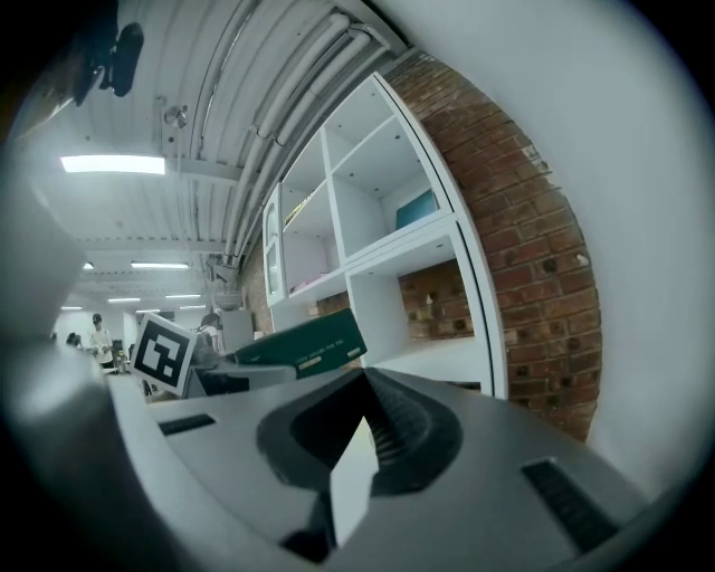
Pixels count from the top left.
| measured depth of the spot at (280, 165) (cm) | 128.6 |
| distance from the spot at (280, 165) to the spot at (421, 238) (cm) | 165.8 |
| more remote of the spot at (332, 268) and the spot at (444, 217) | spot at (332, 268) |
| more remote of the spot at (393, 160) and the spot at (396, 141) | spot at (393, 160) |
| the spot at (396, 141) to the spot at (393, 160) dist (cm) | 7.2 |
